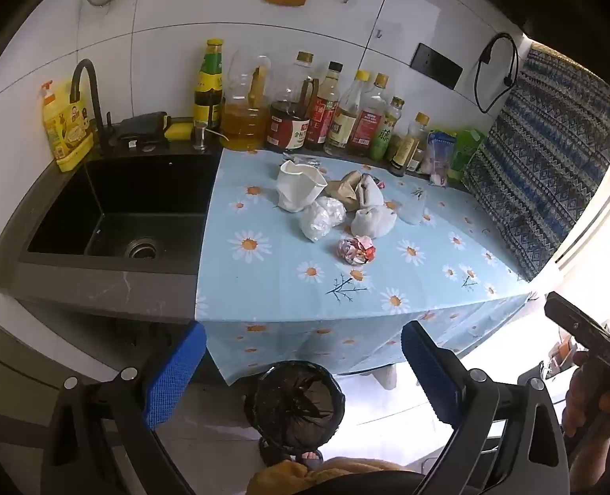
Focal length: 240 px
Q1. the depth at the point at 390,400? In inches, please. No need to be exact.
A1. 41 in.

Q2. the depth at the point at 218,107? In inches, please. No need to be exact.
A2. 19 in.

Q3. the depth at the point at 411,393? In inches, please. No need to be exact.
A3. 43 in.

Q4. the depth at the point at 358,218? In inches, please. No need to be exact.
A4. 16 in.

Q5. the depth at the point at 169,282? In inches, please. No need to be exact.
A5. 12 in.

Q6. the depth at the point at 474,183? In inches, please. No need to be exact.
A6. 29 in.

